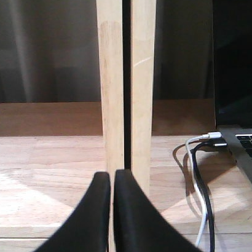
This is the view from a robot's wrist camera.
### What's the range from the camera to pixel column 232, row 96? Answer in cm.
45.8

### In terms of distance from the camera, does pixel column 2, row 66 exceed pixel column 200, row 163?
yes

### Does the camera see pixel column 216, row 83 from a shorter distance than pixel column 136, row 88?
no

